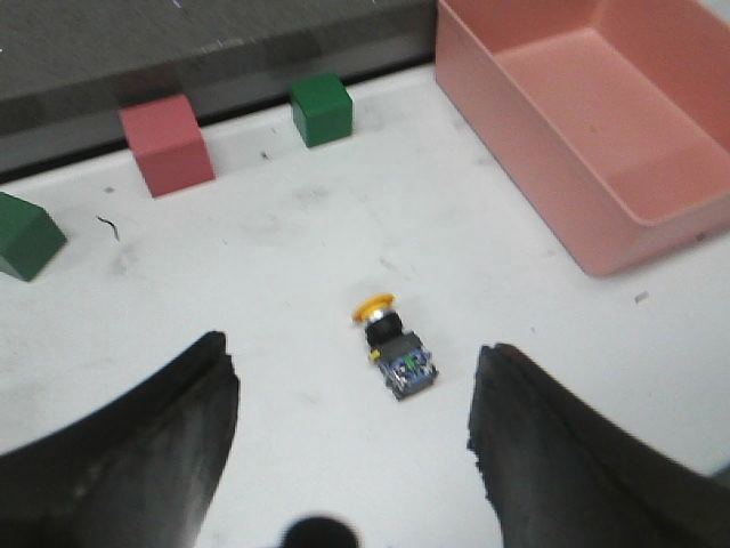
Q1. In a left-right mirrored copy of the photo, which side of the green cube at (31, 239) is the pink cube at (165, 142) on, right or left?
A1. left

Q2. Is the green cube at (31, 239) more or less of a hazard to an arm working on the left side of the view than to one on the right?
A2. more

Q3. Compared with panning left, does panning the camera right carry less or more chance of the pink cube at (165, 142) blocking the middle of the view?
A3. less

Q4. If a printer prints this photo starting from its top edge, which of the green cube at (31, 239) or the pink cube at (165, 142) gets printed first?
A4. the pink cube

